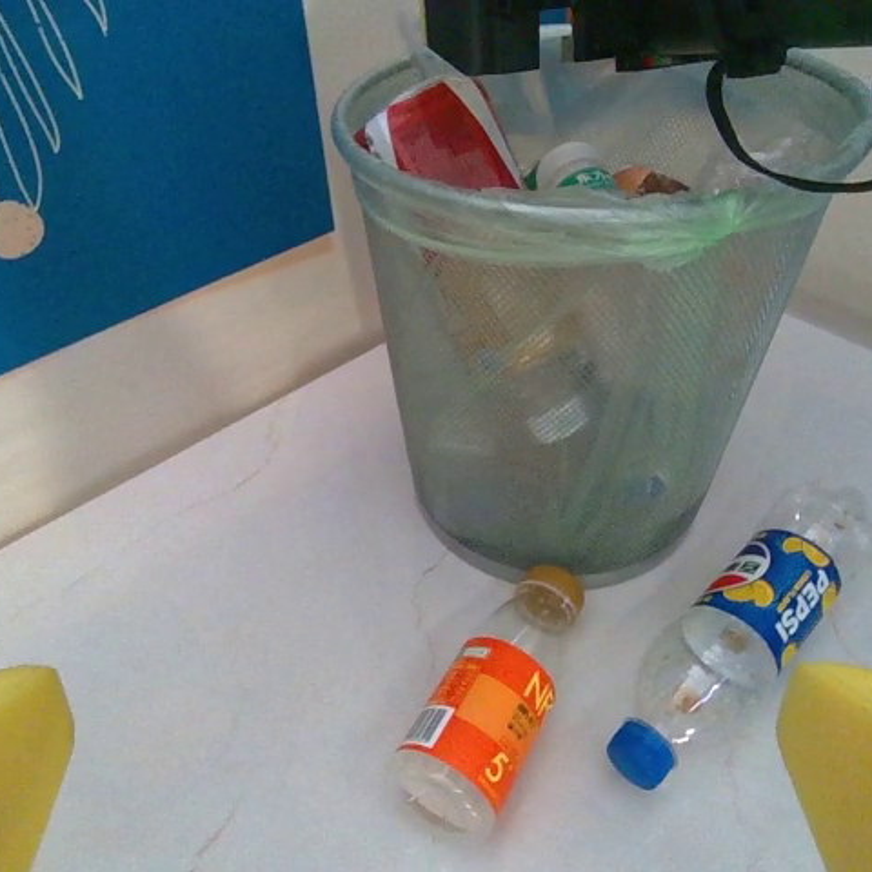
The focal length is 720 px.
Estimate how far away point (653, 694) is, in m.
0.37
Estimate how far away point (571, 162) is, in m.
0.41
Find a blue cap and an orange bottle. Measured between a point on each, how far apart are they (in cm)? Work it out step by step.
Blue cap: pixel (642, 753), depth ≈ 35.0 cm
Orange bottle: pixel (487, 718), depth ≈ 35.1 cm
Gap across the image ≈ 7.8 cm
Depth gap = 35.1 - 35.0 = 0.1 cm
Straight-line distance = sqrt(gap across the image^2 + depth gap^2) = sqrt(7.8^2 + 0.1^2) = 7.8 cm
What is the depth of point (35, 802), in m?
0.09
